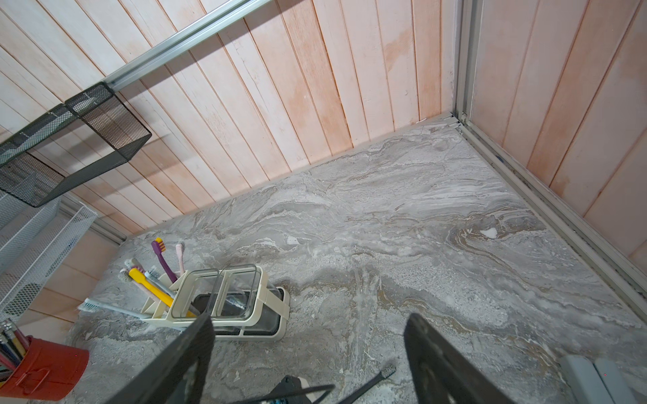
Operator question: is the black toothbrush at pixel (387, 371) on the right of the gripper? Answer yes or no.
Yes
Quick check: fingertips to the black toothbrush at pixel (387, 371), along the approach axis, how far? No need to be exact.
4 inches
